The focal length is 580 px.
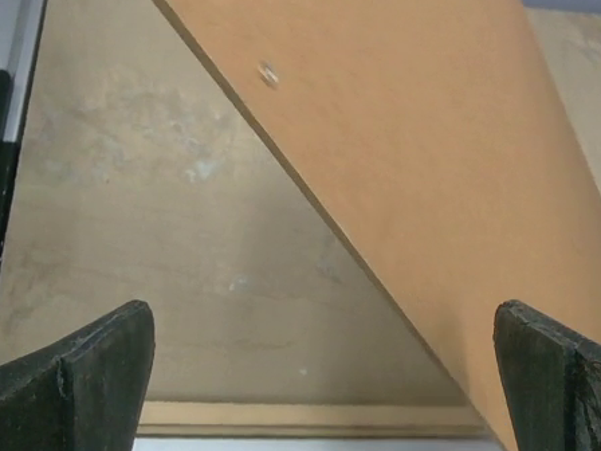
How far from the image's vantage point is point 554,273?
273mm

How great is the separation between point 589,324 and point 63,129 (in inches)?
17.04

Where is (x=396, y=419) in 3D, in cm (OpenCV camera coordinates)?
(7.0, 14.1, 41.5)

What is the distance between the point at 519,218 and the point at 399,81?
10.4 centimetres

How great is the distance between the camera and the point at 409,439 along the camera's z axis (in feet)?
1.371

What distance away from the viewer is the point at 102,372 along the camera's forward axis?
115 mm

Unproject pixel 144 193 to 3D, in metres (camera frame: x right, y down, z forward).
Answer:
(-0.128, -0.025, 0.489)

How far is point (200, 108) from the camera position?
1.758ft

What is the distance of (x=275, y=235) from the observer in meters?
0.486

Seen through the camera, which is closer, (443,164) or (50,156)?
(443,164)

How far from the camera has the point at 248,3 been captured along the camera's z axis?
11.9cm

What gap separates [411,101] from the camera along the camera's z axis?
0.577 ft

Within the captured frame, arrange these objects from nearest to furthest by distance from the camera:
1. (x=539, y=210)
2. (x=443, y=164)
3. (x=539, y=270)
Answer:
(x=443, y=164) → (x=539, y=270) → (x=539, y=210)

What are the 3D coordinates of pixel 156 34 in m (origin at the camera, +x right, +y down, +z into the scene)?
(-0.136, -0.181, 0.569)

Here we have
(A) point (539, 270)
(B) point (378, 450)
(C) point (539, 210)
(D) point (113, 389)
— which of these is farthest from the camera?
(B) point (378, 450)

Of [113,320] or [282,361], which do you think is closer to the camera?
[113,320]

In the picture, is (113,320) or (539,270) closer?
(113,320)

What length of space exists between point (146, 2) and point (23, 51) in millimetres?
126

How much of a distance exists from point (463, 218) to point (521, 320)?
64 millimetres

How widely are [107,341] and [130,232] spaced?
36.5 cm

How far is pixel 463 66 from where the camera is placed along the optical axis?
0.758 ft

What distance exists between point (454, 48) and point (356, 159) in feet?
0.376

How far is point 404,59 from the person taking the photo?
0.594 ft
